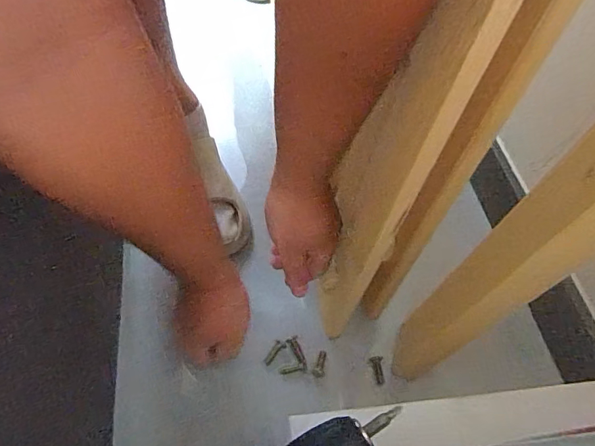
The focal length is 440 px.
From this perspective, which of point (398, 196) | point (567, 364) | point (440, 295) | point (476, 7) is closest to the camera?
point (476, 7)

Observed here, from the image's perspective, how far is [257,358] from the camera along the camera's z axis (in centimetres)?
46.5

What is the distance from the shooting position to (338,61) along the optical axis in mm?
257

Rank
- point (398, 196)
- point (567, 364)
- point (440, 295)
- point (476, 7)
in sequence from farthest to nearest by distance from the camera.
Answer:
point (567, 364) > point (440, 295) > point (398, 196) > point (476, 7)

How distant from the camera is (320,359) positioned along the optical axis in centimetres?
46.6

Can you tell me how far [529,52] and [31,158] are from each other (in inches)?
10.27

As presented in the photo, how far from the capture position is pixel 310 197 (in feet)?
1.121

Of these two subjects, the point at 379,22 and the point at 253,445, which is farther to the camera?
the point at 253,445

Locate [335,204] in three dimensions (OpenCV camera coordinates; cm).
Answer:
(3.4, -1.6, 40.3)

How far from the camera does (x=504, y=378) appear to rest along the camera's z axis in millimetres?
512

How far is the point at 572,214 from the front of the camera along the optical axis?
0.235 m

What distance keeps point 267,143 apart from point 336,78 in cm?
84.0

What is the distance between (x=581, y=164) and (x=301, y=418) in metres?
0.241

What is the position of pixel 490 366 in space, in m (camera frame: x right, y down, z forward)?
(0.230, 0.172, 0.528)

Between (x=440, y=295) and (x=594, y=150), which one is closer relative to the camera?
(x=594, y=150)

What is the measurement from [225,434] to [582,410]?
0.347m

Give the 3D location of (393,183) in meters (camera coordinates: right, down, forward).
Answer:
(0.064, -0.026, 0.304)

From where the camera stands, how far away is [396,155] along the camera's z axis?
0.975 ft

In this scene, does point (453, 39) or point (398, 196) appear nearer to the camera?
point (453, 39)

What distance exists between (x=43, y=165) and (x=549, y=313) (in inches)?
19.27

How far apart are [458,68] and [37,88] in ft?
0.645

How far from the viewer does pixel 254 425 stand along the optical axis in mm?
429

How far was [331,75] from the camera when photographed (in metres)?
0.268
